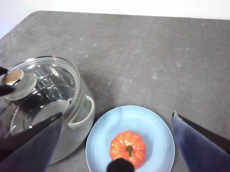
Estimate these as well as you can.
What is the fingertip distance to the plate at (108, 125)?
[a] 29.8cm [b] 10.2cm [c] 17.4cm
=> a
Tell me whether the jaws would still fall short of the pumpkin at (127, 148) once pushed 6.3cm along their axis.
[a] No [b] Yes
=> b
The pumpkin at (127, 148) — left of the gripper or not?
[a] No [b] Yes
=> a
